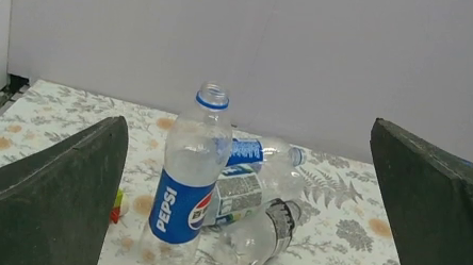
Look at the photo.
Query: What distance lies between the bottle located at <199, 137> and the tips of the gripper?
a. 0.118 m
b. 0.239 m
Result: b.
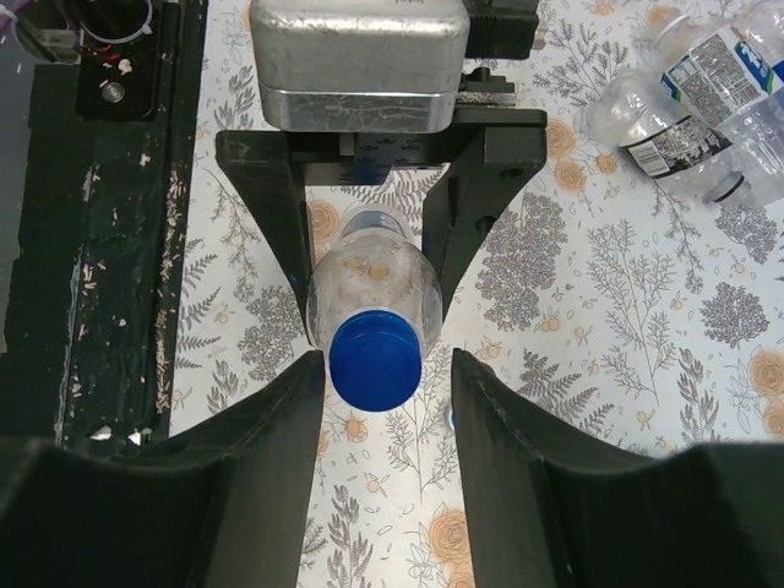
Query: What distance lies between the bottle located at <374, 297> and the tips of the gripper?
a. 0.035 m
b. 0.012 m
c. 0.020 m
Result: a.
